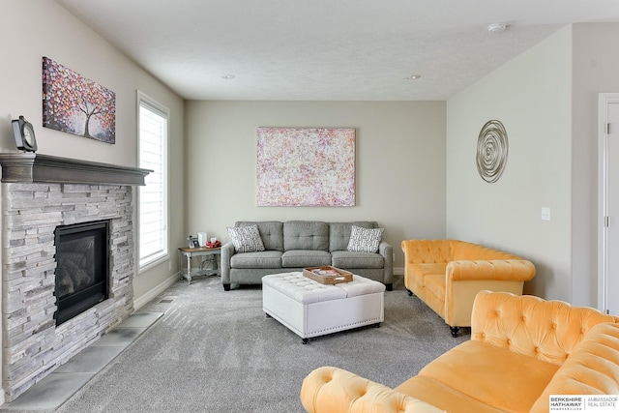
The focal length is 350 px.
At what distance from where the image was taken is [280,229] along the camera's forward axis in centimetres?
545

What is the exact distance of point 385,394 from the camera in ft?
3.59

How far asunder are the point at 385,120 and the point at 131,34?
3783mm

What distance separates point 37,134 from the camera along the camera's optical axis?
2561 millimetres

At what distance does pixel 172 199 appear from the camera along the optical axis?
520cm

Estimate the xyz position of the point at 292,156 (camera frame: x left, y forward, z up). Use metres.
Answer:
(0.27, 5.64, 0.80)

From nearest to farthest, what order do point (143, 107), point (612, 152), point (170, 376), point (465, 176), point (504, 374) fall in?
point (504, 374) < point (170, 376) < point (612, 152) < point (143, 107) < point (465, 176)

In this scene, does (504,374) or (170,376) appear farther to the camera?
(170,376)

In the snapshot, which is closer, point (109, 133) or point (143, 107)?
point (109, 133)

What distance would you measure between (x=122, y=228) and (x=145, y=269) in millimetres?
766

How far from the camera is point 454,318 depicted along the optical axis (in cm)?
326

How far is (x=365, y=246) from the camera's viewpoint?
5148mm

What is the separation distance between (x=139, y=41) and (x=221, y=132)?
2309 millimetres

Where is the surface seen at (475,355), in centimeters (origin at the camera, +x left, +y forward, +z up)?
(-87, 186, -78)

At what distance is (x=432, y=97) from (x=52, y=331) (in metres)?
5.44

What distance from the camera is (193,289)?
4.81 meters

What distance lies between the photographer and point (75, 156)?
298 cm

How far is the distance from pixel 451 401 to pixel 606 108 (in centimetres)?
306

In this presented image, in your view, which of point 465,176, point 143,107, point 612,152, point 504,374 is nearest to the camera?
point 504,374

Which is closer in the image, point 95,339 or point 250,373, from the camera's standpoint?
point 250,373

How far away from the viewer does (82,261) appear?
10.1 ft

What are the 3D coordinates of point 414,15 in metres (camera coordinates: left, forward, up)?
(-0.87, 2.93, 1.57)

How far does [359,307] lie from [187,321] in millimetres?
1765
